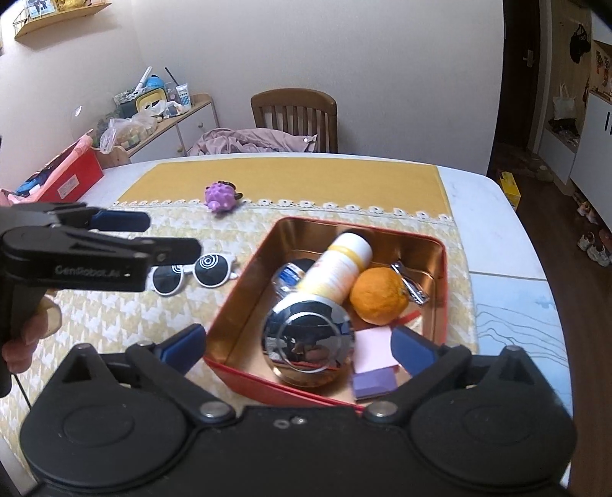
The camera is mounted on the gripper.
How far is the point at <333, 117> from the point at <120, 125>? Measure in cm. Number only.
73.3
What's the depth to the point at <296, 324>? Measure in cm. Number only.
21.2
Which of these two is further from the camera: the point at <302, 112>, the point at <479, 276>?
point at <302, 112>
Looking at this photo, what's the depth of the point at <120, 125>? Measure in cm. Number only.
71.8
